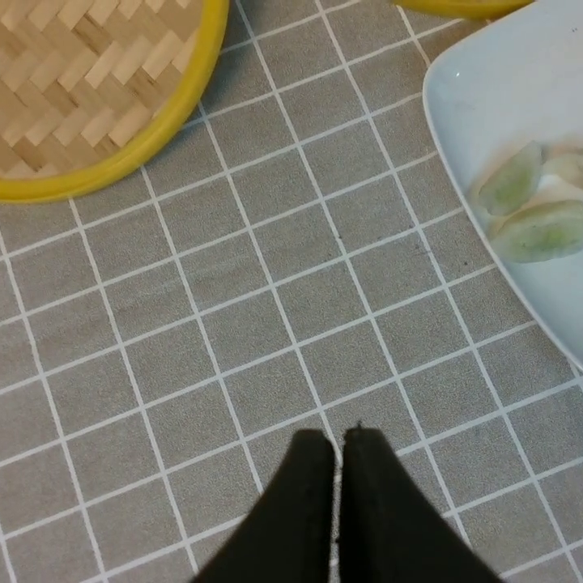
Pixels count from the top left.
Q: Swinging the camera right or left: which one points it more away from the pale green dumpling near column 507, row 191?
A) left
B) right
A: A) left
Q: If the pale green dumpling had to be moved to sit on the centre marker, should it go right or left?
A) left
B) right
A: A) left
